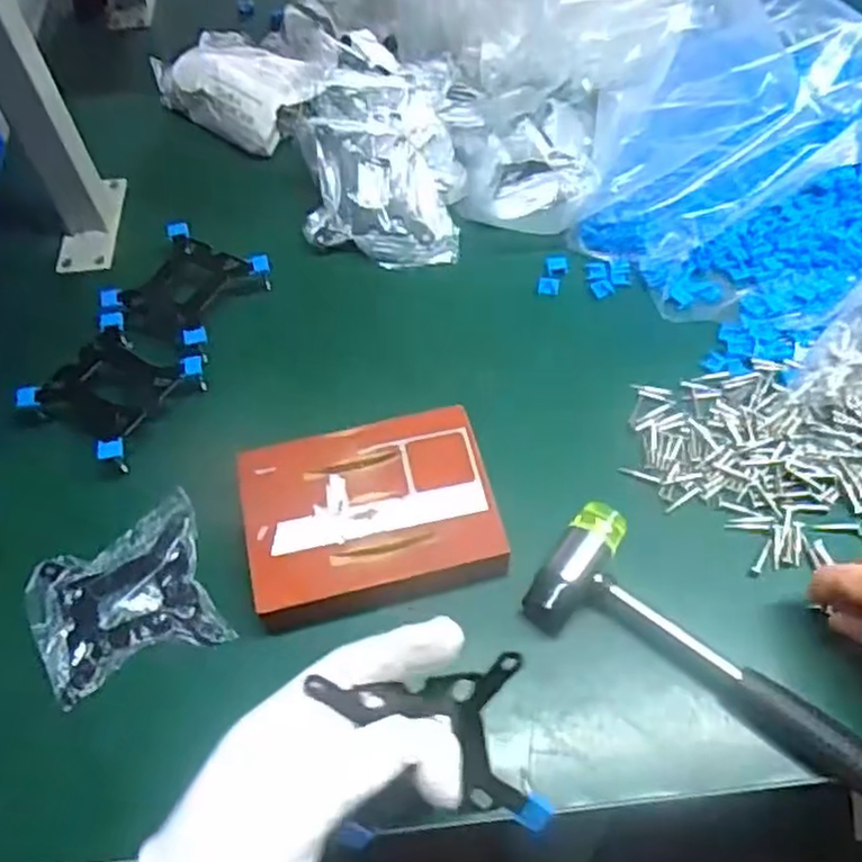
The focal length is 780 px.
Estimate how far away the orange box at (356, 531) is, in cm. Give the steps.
Edge pixels: (245, 550), (494, 492)
True size ≈ 14.5 cm
Size in the image = √((494 − 245)² + (550 − 492)²) = 256 px
Distance = focal length × true size ÷ size in the image = 780 × 14.5 ÷ 256 = 44.2 cm
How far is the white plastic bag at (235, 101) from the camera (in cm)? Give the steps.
Edge pixels: (150, 59), (283, 134)
True size ≈ 12.9 cm
Size in the image = √((283 − 150)² + (134 − 59)²) = 153 px
Distance = focal length × true size ÷ size in the image = 780 × 12.9 ÷ 153 = 65.8 cm
